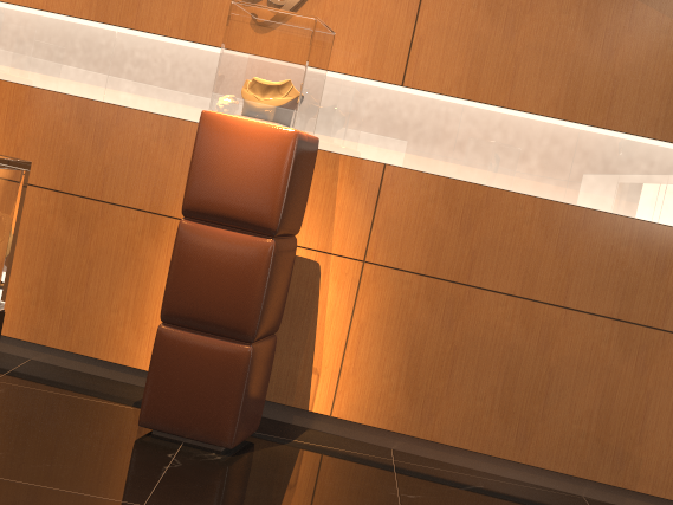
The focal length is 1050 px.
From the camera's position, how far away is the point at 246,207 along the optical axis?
469 cm

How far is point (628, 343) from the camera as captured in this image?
5.17 metres

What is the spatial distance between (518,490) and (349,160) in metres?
1.88

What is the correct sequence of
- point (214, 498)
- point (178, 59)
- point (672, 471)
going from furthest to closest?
point (178, 59) > point (672, 471) > point (214, 498)

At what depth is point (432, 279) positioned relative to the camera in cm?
536

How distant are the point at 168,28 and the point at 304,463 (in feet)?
7.77

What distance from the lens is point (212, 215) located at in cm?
473

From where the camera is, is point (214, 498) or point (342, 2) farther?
point (342, 2)

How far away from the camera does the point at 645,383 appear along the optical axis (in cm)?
517

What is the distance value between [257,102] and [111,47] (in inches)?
52.0

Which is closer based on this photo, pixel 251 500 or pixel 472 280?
pixel 251 500

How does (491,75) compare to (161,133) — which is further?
(161,133)

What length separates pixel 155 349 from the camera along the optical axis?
4803mm

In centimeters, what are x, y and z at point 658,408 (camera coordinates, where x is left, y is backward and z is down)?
(-162, -516, 78)

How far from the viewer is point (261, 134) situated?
466cm

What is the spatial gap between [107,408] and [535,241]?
2.26 m

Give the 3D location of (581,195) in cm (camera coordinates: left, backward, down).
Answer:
(-123, -520, -29)

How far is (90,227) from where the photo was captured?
18.7 ft

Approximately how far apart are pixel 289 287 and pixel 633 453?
1921 millimetres

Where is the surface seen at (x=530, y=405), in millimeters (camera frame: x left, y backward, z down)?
(-988, -5282, 778)

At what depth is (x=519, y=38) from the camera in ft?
17.1

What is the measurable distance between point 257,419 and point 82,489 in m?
1.21

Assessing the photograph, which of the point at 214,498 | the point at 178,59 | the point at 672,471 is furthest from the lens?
the point at 178,59
